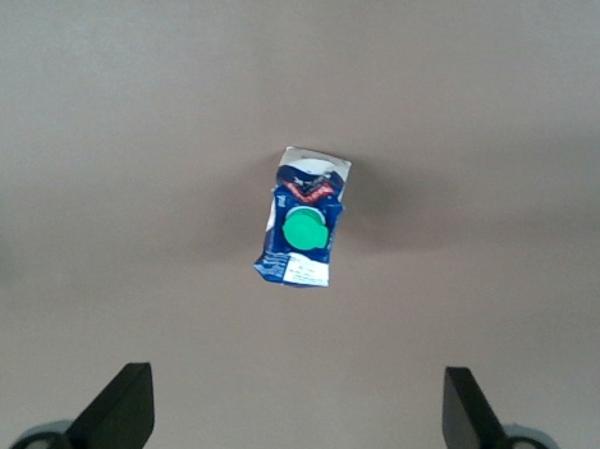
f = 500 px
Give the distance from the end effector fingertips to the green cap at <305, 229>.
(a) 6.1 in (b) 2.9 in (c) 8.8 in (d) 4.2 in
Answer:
(c) 8.8 in
